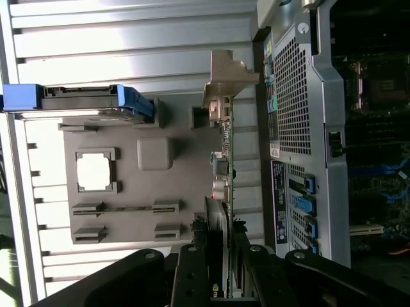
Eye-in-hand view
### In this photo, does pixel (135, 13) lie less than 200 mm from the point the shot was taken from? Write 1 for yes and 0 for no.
0

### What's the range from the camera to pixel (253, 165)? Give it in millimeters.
365 mm

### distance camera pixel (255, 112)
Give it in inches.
14.2 in

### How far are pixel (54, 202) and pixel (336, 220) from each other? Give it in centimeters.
36.8 cm

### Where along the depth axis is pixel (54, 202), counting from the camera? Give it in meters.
0.369 m

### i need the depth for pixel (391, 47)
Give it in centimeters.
33.6 cm

